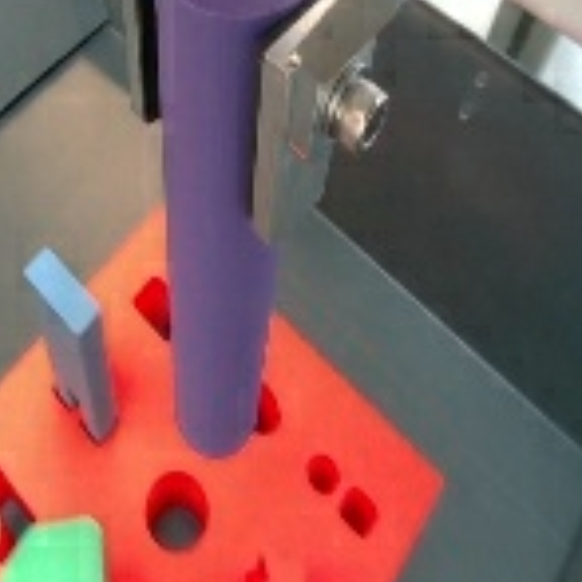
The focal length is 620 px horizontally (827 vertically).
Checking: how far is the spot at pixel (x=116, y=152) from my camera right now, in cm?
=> approximately 50.7 cm
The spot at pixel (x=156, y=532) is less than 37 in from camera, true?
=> yes
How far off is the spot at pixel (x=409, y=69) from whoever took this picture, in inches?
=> approximately 16.4 in
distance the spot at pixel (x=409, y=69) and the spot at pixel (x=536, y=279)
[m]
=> approximately 0.132 m
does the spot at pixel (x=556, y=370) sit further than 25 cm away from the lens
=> yes
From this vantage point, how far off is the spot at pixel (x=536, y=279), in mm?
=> approximately 432 mm
